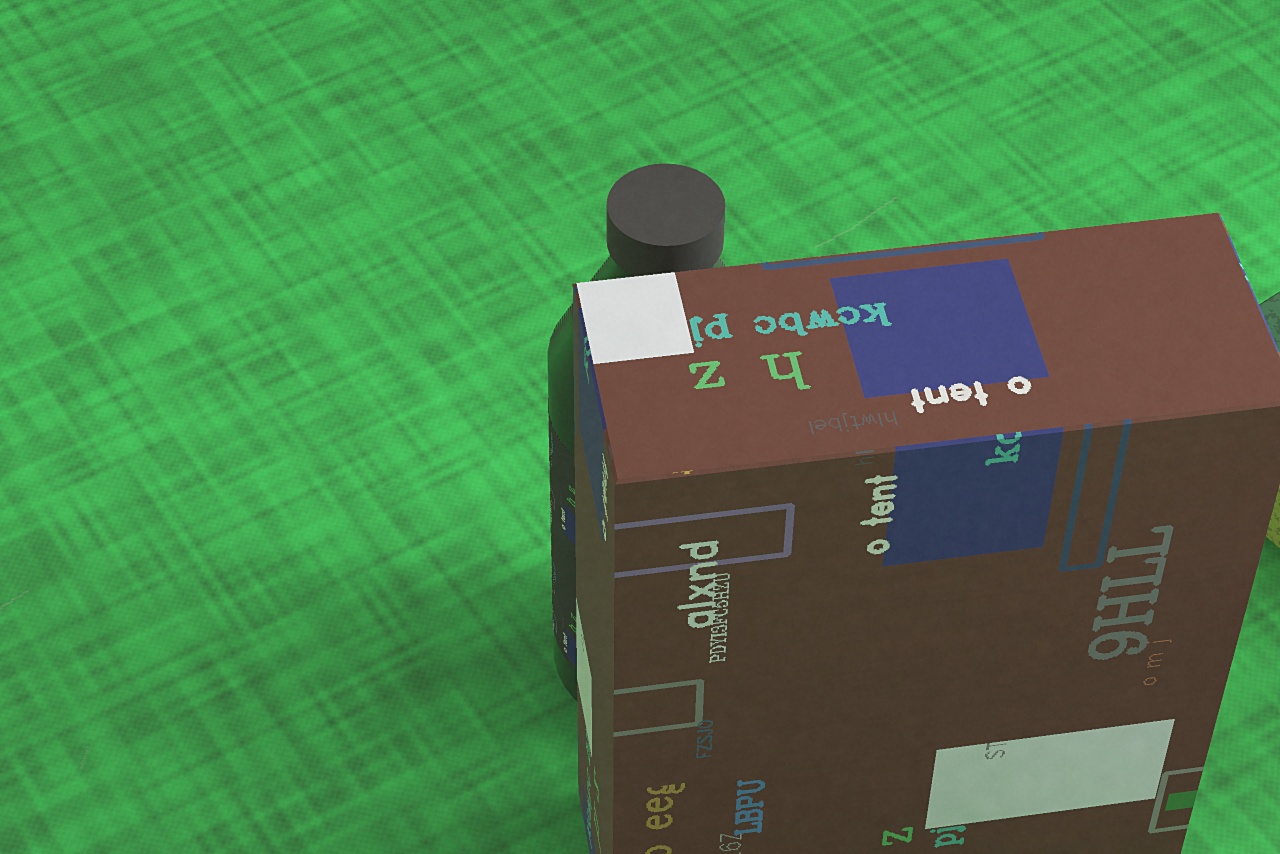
depth to the spot at pixel (369, 636) = 86.5 cm.
the spot at pixel (913, 350) distance from viewpoint = 65.9 cm.
depth reading for the spot at pixel (994, 742) = 73.1 cm.
distance camera to the spot at pixel (777, 726) = 71.1 cm.
dist the spot at pixel (913, 350) to the spot at pixel (777, 726) = 10.9 cm.
